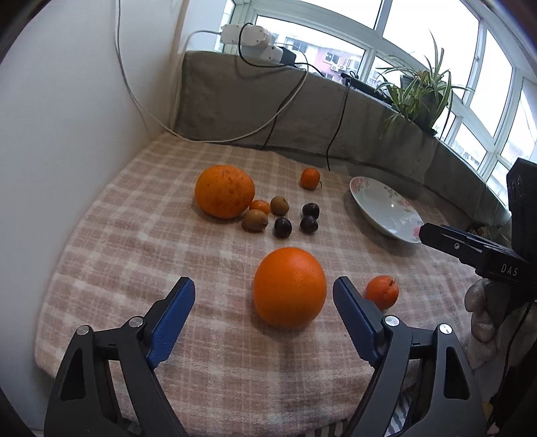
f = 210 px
Suppose the photo is turned upside down. Does the potted plant end up nearer the bottom than the big orange at pixel x=289, y=281?
Yes
Suppose a toy car drives from the potted plant straight to the photo's left side. Does it have to cross the middle of the photo?
Yes
If a hand at the photo's centre reaches for the floral plate at pixel x=385, y=208, does it go right or left?
Right
If this image had been mistakenly mirrored left-to-right, on which side of the potted plant would the big orange at pixel x=289, y=281 appear, left or right?
Right
Would a camera move just long enough to touch the potted plant be too short to touch the big orange at pixel x=289, y=281?
No
